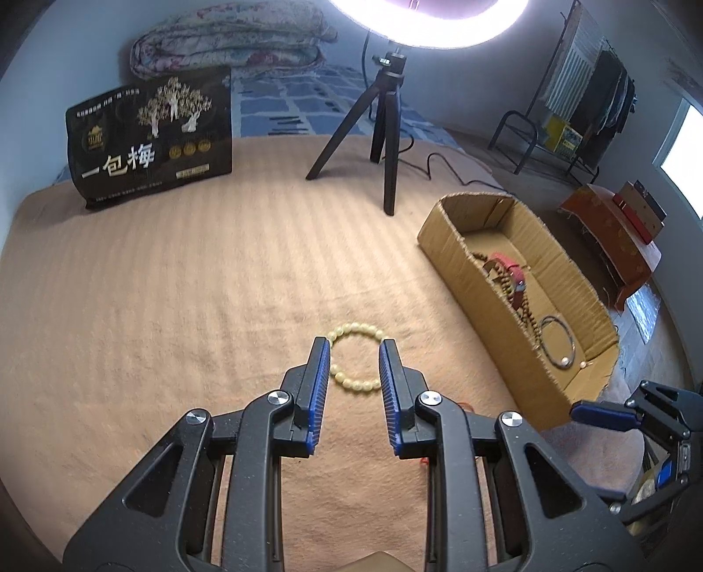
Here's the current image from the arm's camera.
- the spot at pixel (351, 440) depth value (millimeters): 169
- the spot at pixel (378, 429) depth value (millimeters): 178
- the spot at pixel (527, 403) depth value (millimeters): 190
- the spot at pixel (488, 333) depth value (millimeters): 228
